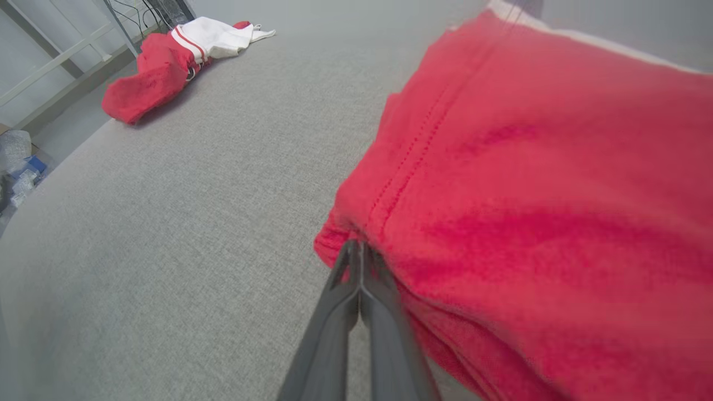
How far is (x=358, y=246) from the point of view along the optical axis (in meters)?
0.091

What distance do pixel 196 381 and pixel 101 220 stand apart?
17.2cm

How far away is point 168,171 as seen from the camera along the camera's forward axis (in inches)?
8.97

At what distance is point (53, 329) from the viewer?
0.545ft

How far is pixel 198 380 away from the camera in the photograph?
4.84 inches

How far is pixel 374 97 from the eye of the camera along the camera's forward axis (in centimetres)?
22.2

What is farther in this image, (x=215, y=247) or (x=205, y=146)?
(x=205, y=146)

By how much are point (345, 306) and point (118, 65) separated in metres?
2.324

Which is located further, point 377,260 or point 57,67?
point 57,67

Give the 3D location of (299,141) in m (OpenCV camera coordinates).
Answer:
(-0.040, -0.043, 0.205)

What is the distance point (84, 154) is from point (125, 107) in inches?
3.10

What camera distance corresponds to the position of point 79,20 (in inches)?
59.93

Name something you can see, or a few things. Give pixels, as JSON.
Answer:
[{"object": "folded garment", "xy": [529, 184]}]

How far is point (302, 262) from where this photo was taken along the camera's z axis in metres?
0.142

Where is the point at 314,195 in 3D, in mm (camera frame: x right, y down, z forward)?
(-24, -3, 167)

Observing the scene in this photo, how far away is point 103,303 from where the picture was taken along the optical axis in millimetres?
165

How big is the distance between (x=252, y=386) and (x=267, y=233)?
75 millimetres
